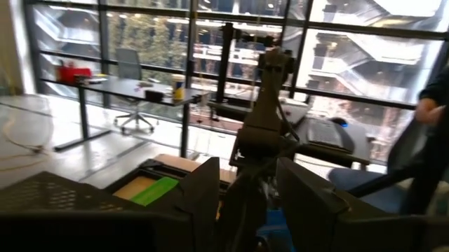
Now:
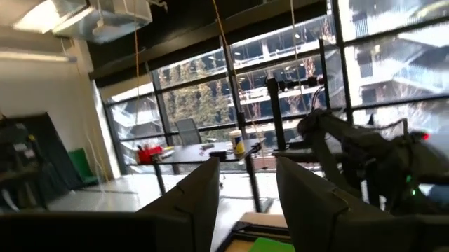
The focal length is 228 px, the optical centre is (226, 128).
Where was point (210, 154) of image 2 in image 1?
[146, 92]
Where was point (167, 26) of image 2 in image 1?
out of view
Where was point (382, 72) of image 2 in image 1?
[329, 68]
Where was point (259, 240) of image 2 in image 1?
[163, 179]
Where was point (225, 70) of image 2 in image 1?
[187, 10]
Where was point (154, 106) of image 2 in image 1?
[97, 26]
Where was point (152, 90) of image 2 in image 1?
[95, 3]
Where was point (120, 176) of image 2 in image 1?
[34, 94]
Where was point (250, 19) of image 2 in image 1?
out of view
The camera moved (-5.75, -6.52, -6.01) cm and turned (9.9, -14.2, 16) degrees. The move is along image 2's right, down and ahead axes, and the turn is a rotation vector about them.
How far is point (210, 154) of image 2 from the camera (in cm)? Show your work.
In image 1: (146, 92)
Lens distortion: small
Without the rotation = (146, 92) rotated by (-9.9, 14.2, -16) degrees = (204, 147)
Parallax in y = 147 - 154 = -7 px, too small to triangulate
Depth by eye ≈ 223.5 cm
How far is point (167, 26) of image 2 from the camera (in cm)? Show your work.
In image 1: out of view, so can't triangulate
Depth by eye ≈ 357.4 cm
